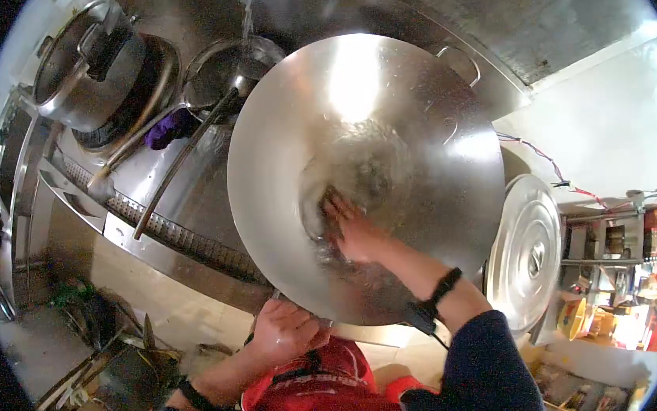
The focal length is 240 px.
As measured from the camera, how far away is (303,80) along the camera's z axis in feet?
1.460

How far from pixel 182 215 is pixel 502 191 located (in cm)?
80.7

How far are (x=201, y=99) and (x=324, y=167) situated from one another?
381mm

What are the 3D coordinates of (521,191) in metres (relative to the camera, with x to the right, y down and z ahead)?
(0.647, -0.040, 0.614)

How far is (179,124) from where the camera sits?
52.3cm

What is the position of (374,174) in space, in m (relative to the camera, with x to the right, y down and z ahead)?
(0.113, -0.077, 0.578)

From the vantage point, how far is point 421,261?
454 millimetres

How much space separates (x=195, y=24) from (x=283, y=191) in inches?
28.68

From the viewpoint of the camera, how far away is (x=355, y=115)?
1.858 ft

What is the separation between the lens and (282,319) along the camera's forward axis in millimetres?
319

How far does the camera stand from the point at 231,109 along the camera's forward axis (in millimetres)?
538

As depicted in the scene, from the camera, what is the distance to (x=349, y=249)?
0.467 meters

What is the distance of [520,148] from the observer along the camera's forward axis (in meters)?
0.665

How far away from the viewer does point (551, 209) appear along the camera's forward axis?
0.661m

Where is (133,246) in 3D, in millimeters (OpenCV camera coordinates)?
(-520, 112, 477)
